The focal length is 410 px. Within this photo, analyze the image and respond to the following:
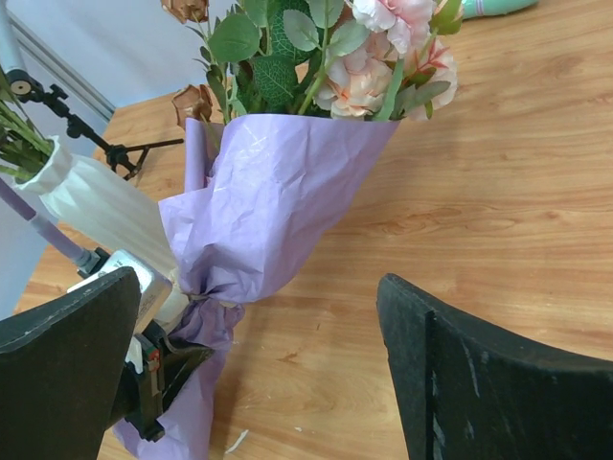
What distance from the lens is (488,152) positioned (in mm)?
464

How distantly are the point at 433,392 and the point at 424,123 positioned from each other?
1.547 ft

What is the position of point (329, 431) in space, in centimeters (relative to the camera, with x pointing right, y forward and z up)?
(2.1, 39.1, -19.1)

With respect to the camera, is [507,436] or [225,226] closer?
[507,436]

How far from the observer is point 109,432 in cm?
49.4

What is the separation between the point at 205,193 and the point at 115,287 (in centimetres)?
18.3

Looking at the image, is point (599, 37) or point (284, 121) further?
point (599, 37)

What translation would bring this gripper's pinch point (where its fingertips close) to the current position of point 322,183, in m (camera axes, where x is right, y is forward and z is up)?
(0.029, 0.139, 0.049)

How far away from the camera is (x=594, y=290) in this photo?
36.0cm

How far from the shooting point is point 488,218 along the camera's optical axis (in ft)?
1.404

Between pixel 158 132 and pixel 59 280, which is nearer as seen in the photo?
pixel 59 280

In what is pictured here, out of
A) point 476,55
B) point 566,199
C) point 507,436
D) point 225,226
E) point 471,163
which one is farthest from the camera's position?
point 476,55

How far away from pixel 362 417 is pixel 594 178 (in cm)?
31.1

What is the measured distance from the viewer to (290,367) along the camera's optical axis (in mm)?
438

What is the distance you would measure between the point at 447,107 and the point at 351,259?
0.738 ft

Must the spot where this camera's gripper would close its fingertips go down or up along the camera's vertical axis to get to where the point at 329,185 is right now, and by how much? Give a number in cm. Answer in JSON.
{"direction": "up", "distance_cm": 4.9}

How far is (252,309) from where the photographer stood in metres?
0.495

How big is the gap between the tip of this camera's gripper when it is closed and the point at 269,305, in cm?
34.8

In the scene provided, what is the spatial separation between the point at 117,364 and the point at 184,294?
8.27 inches

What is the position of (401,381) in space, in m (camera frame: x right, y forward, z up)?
(0.027, 0.122, -0.044)

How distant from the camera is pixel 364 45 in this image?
272 millimetres

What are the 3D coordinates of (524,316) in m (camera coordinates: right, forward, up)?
(0.189, 0.372, -0.075)

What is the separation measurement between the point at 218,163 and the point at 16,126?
24.4 cm

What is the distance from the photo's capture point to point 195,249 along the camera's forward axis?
0.298 m

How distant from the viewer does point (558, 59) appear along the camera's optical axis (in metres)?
0.483

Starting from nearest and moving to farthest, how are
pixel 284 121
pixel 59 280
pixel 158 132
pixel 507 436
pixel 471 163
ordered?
pixel 507 436
pixel 284 121
pixel 471 163
pixel 59 280
pixel 158 132

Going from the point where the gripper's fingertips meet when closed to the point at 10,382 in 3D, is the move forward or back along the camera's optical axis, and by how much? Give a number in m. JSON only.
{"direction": "back", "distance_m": 0.075}
